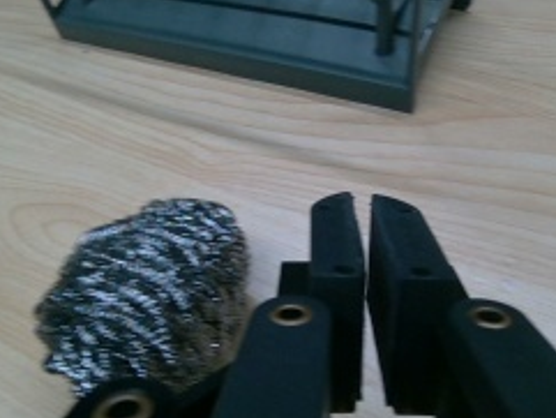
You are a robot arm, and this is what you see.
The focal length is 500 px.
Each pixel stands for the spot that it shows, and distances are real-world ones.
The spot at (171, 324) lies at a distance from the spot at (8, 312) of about 4.0 inches.
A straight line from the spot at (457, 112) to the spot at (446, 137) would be 0.7 inches long.
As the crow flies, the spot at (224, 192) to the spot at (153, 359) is 4.1 inches.
